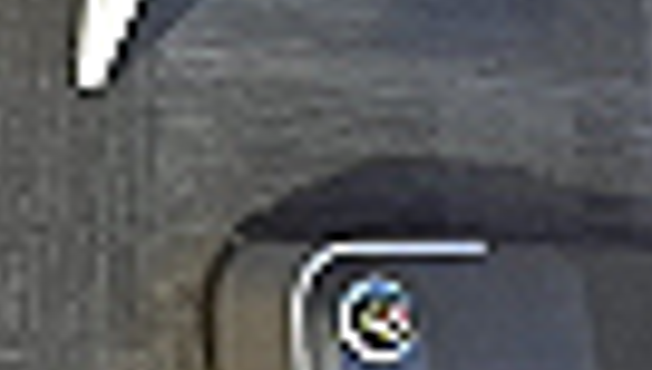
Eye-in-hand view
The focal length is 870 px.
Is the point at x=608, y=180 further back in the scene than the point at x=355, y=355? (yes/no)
yes
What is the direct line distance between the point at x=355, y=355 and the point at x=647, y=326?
About 27.4 cm apart.
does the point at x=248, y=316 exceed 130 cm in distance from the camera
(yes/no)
no
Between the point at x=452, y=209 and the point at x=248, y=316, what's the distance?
It's about 36.5 cm.
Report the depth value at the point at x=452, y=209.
About 95.3 cm.
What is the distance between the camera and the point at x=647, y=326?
The camera is 73.3 cm from the point at x=647, y=326.
